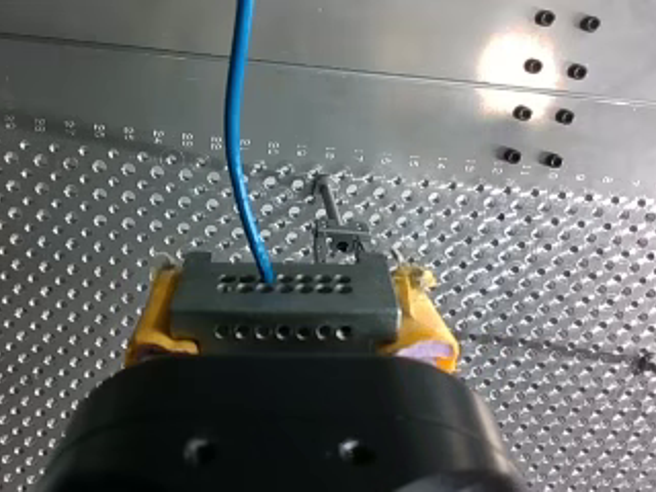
depth at the post located at 329,201 (inches) ... 17.8
point 611,288 distance from viewpoint (inches) ... 20.1
farther from viewpoint point 630,324 vs point 337,56 ... point 630,324
sensor-to-point 417,255 distance (inches) ... 19.3
